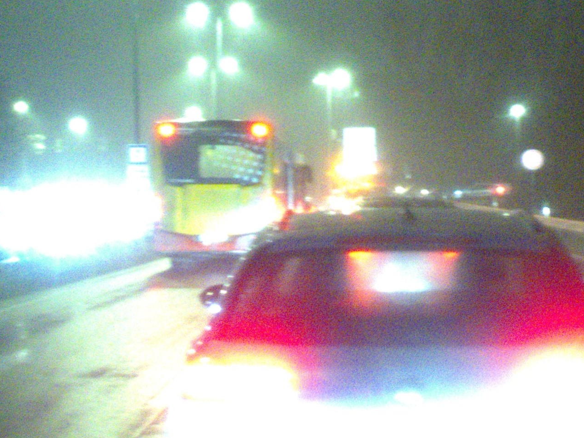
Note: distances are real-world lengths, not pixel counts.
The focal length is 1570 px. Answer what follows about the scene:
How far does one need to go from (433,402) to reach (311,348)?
1.46 ft

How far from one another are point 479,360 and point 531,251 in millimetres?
566

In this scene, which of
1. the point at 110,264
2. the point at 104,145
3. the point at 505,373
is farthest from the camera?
the point at 104,145

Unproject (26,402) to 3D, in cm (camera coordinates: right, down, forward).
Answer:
(-197, 135, 1171)

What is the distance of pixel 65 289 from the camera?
25.6 m

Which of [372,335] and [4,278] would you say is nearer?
[372,335]

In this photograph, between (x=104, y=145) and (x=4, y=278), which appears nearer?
(x=4, y=278)

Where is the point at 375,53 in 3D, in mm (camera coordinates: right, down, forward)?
(274, -539, 5127)

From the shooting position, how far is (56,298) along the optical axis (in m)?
23.6

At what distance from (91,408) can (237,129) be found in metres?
20.3

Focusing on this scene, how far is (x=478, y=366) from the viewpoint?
16.6 feet

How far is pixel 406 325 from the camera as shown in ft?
16.9

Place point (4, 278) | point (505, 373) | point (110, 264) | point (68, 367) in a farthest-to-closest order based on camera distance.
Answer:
point (110, 264)
point (4, 278)
point (68, 367)
point (505, 373)

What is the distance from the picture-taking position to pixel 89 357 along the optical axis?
14949 mm

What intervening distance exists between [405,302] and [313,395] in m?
0.43

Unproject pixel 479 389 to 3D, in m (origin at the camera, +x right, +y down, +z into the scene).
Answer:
(0.60, 0.55, 5.04)

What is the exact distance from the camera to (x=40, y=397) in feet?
40.0

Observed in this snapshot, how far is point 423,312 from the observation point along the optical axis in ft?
17.0

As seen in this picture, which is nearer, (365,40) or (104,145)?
(365,40)

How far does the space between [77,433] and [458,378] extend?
567cm

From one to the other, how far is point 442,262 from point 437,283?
0.27 meters

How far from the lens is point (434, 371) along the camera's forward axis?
5060 mm

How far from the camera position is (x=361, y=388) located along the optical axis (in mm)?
5080
